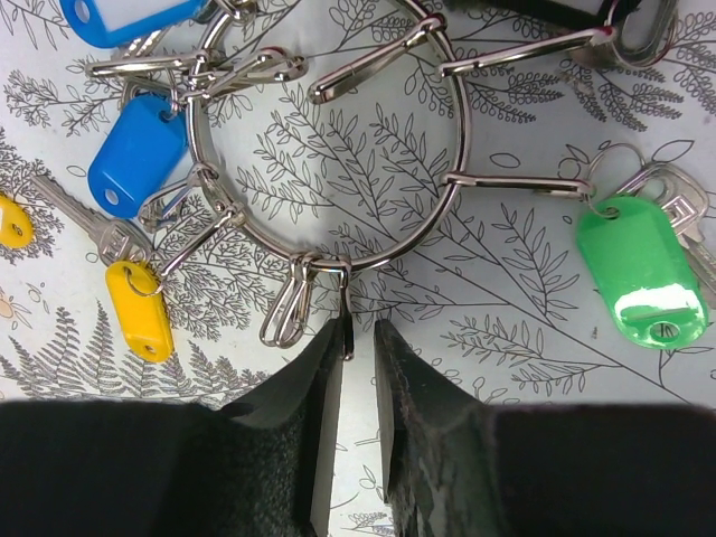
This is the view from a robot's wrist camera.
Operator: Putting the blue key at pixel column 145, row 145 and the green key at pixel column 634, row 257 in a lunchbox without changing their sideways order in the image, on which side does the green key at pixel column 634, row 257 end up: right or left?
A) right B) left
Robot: A
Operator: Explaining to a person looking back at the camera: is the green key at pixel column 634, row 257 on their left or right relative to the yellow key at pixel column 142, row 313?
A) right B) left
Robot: B
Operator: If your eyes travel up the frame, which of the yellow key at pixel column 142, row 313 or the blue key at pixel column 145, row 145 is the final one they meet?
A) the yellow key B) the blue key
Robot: B
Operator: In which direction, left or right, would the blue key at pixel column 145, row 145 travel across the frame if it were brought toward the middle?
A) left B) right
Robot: B
